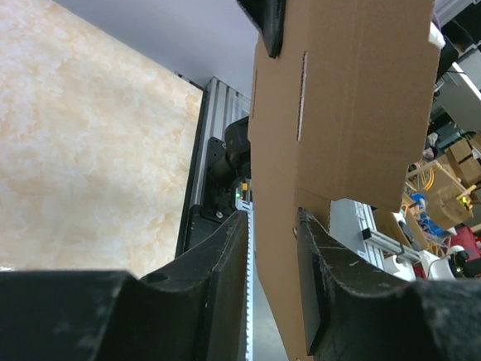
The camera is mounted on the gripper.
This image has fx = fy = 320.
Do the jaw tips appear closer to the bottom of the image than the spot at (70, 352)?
no

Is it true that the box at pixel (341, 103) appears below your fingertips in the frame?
no

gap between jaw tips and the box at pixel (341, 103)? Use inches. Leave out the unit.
2.3

